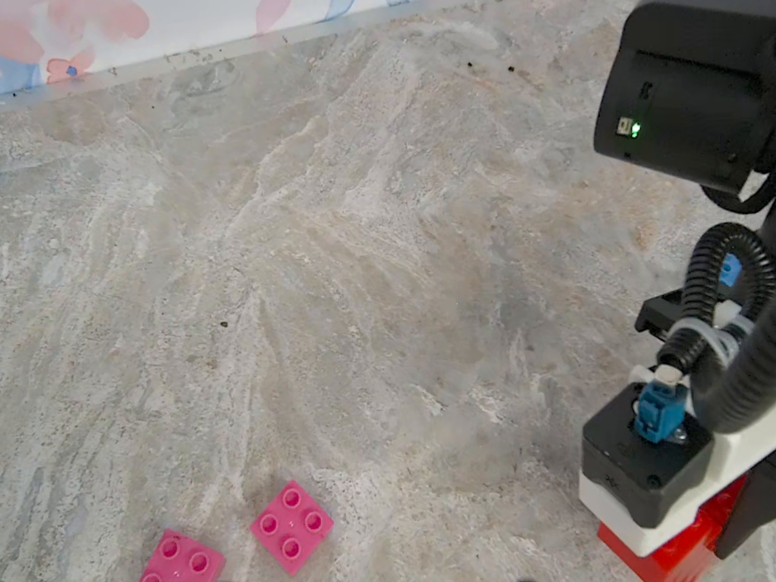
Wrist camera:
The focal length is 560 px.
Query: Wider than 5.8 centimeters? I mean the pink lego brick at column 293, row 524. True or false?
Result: False.
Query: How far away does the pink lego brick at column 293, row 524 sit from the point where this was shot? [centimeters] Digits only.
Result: 28.7
